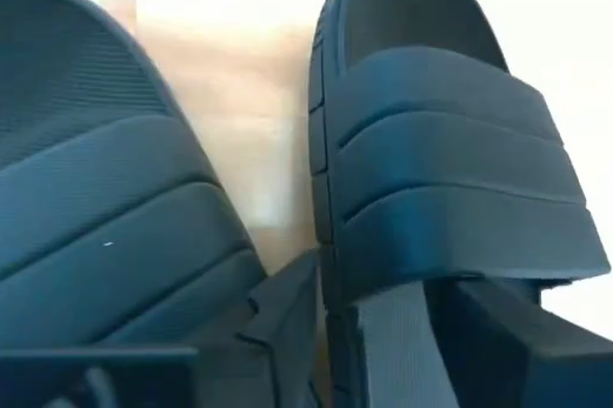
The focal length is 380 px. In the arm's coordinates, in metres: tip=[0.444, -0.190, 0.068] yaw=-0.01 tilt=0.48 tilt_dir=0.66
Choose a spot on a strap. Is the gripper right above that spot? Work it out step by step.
Strap: at (452, 196)
Spot straight below the gripper: (372, 266)
Gap right in the picture ≈ 0.011 m
Gap up in the picture ≈ 0.021 m
Picture right, in the arm's axes = (cos(yaw), sin(yaw)) = (cos(-0.01), sin(-0.01)) = (1.000, -0.010)
Picture up, in the arm's axes = (-sin(yaw), cos(yaw)) = (0.010, 1.000)
Move = gap right × picture right + gap up × picture up = 0.011 × (1.000, -0.010) + 0.021 × (0.010, 1.000) = (0.011, 0.021) m
New position = tip + move = (0.444, -0.190) + (0.011, 0.021) = (0.455, -0.169) m
Length of the move = √(0.011² + 0.021²) = 0.024 m
Lined up (within 0.02 m)? 0.024 ≥ 0.02, so no
